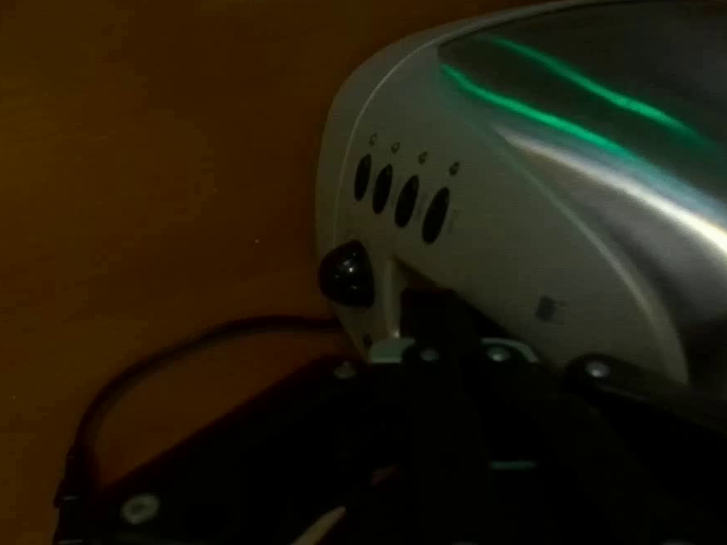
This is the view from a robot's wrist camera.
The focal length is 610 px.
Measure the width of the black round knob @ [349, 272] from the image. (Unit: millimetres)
20 millimeters
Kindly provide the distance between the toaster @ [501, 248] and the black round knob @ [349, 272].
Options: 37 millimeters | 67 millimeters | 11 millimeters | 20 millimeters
67 millimeters
